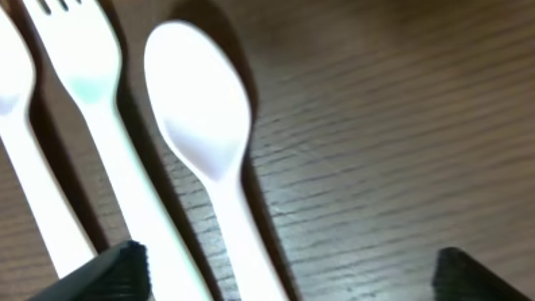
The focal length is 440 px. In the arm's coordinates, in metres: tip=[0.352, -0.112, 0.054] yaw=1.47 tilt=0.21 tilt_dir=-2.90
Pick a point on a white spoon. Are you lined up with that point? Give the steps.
White spoon: at (198, 97)
Going straight down, the gripper lands at: (302, 172)
Offset right in the image: about -0.036 m
Offset up in the image: about 0.029 m
Image right, in the arm's axes = (cos(yaw), sin(yaw)) = (cos(1.47), sin(1.47)) = (0.101, 0.995)
Image up, in the arm's axes = (-sin(yaw), cos(yaw)) = (-0.995, 0.101)
Move = offset right * image right + offset up * image up = -0.036 * (0.101, 0.995) + 0.029 * (-0.995, 0.101) = (-0.032, -0.033) m
New position = tip + move = (0.352, -0.112) + (-0.032, -0.033) = (0.320, -0.145) m
Length of the move = sqrt((-0.032)^2 + (-0.033)^2) = 0.046 m
Lined up (within 0.02 m)? 0.046 >= 0.02, so no
